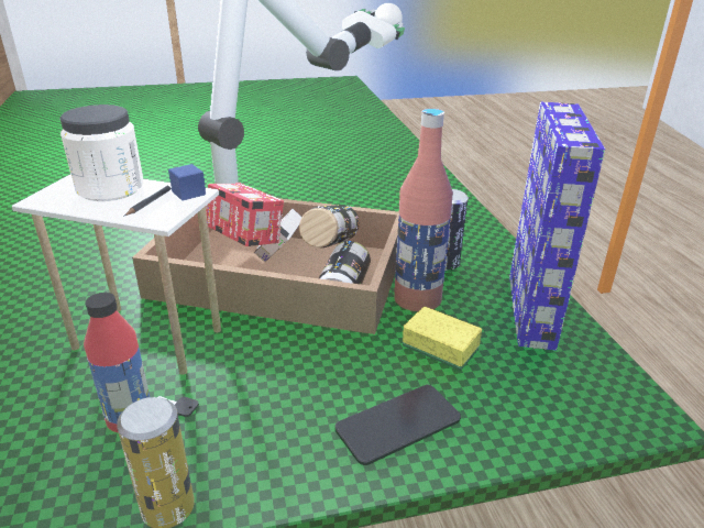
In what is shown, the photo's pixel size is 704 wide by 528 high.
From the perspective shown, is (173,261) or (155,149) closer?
(173,261)

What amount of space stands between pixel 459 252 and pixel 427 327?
225 millimetres

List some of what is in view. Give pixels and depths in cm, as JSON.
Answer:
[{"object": "block", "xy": [187, 182], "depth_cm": 71.8}, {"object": "sponge", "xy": [441, 338], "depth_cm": 79.8}, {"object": "bottle", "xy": [113, 358], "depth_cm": 64.0}, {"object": "key", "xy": [185, 406], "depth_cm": 72.9}]

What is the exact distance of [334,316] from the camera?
33.97 inches

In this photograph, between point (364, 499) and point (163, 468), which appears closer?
point (163, 468)

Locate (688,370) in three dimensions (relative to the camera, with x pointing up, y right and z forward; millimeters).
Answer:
(-402, 1274, 2232)

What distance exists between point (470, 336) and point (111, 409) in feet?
1.51

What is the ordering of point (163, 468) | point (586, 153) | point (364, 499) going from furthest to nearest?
point (586, 153), point (364, 499), point (163, 468)

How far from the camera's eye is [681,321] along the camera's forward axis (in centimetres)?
249.7

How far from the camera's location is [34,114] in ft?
5.75

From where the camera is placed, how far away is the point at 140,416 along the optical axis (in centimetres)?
53.8

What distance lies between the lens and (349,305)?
847 mm

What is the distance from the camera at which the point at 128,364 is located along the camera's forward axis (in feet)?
2.15

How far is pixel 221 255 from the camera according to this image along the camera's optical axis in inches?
41.24

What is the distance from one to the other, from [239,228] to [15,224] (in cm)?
51.2

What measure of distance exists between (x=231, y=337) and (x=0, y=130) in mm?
1211

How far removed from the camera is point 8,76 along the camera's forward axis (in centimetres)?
192.9

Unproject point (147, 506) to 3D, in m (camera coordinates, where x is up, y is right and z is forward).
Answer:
(-0.233, -0.196, 0.567)
